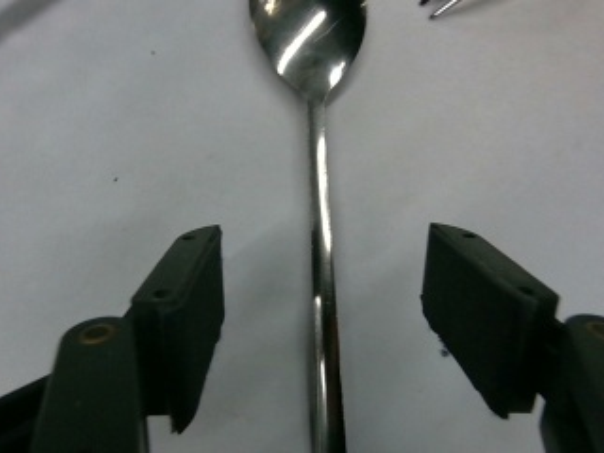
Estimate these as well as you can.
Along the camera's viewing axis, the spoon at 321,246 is 13.3 cm out.
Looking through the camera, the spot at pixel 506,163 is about 14.0 cm away.
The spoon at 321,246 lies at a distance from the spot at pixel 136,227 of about 5.9 cm.
